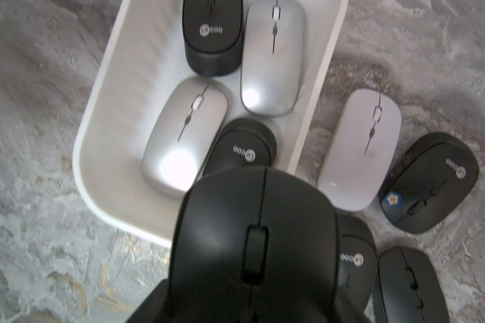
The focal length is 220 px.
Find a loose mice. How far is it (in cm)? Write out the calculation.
Position in the image: (359, 150)
Edges: (332, 140), (391, 162)
Size in pixels = sqrt((391 - 332)^2 + (162 - 140)^2) = 63 px
Real size ≈ 5.8 cm
Distance from the camera = focal length * real size / size in pixels = 220 * 5.8 / 63 = 20.3 cm
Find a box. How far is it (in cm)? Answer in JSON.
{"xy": [98, 111], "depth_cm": 17.0}
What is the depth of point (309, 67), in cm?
20.6
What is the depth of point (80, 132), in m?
0.165
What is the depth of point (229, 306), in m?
0.071
